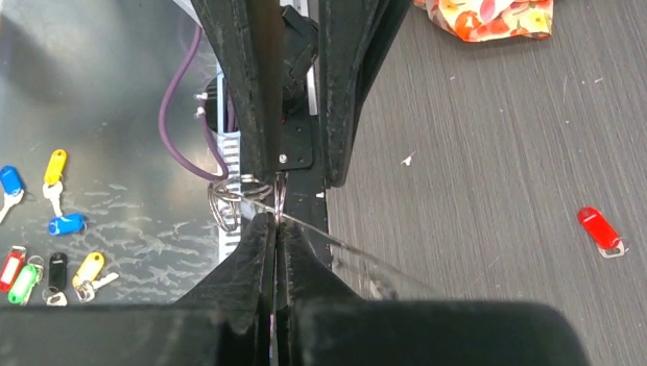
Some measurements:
the point at [598, 165] depth from viewpoint ... 0.53 m
the point at [458, 136] depth from viewpoint ... 0.55 m
camera range to the point at [36, 166] ... 0.56 m
the point at [638, 110] distance from viewpoint ... 0.54 m
